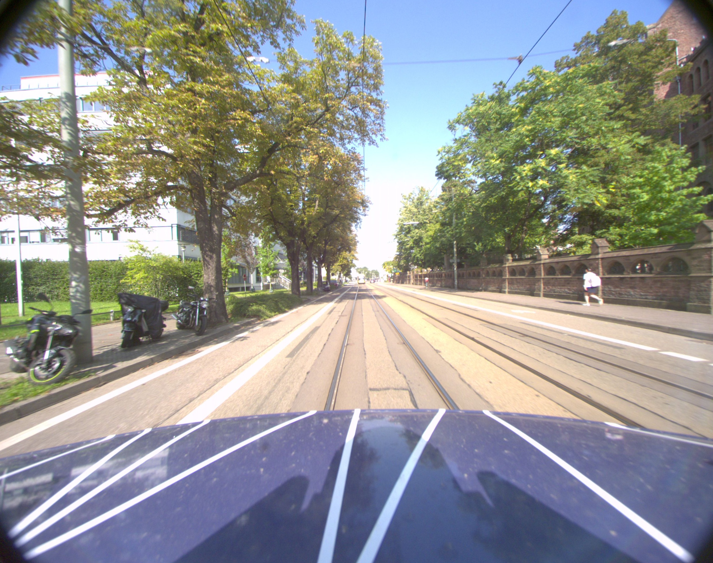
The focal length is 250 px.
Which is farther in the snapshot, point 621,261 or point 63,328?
point 621,261

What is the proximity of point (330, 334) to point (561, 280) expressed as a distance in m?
12.9

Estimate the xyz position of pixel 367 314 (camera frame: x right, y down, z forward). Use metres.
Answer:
(0.43, 1.43, 11.79)

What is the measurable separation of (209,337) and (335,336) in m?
3.95

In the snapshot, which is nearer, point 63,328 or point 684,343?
point 63,328

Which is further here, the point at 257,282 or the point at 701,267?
the point at 257,282

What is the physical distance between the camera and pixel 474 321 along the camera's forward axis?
29.7 feet

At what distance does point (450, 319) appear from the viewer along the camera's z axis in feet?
31.5

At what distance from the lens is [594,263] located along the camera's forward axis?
36.9 ft

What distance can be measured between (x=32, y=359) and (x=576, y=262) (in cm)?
1802

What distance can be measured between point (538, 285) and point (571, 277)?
2186 millimetres

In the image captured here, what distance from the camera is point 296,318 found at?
11.2 m

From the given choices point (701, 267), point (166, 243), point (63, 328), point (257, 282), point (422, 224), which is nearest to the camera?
point (63, 328)

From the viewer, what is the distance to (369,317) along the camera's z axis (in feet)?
35.4

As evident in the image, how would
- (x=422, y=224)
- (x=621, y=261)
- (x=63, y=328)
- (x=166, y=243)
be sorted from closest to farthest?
(x=63, y=328) < (x=621, y=261) < (x=166, y=243) < (x=422, y=224)

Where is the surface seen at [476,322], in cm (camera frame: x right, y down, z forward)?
(430, 137, 912)

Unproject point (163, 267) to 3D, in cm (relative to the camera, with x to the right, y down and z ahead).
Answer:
(-1164, -104, 1502)

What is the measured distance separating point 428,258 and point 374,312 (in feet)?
123

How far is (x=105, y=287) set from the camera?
17801 mm

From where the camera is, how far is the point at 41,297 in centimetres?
1812

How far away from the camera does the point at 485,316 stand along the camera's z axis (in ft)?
33.2

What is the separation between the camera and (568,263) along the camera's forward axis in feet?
41.8

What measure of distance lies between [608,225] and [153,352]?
29.4 m
